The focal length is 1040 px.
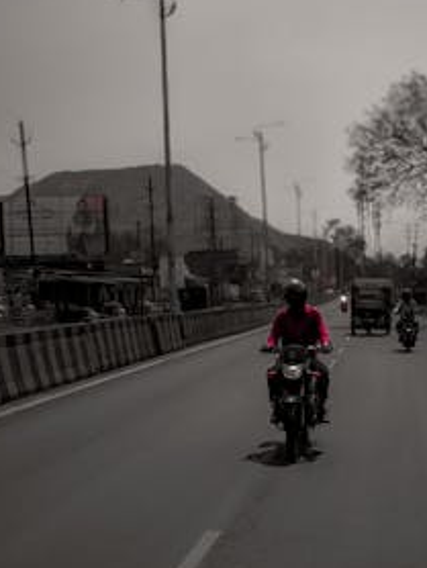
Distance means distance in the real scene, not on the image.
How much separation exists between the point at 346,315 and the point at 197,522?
64.2m

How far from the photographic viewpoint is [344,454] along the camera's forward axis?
10.7m

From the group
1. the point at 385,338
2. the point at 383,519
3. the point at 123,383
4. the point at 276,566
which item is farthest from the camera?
the point at 385,338

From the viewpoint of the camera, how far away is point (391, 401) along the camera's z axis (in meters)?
16.1

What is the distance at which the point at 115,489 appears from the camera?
8947 mm

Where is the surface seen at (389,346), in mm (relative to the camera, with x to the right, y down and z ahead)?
(5632, 1979, 33224)

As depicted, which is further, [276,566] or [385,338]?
[385,338]

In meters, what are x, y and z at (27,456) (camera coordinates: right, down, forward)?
(-1.95, 1.82, 11.05)

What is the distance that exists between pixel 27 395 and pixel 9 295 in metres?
45.5

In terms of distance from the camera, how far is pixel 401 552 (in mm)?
6469

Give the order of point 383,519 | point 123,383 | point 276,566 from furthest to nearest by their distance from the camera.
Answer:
point 123,383 > point 383,519 > point 276,566

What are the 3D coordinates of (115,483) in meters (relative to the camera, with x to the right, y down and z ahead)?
(-0.87, 1.77, 9.27)

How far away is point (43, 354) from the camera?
19652mm

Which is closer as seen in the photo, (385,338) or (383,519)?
(383,519)

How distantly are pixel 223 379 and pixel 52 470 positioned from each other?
443 inches

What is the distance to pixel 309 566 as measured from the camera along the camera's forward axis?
6161mm

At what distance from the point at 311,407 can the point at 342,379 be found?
359 inches

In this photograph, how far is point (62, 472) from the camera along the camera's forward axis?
32.5ft

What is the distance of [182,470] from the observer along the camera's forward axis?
990 cm

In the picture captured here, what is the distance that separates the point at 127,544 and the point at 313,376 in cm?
571

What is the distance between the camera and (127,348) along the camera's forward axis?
2667cm

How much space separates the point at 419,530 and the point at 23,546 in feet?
8.89
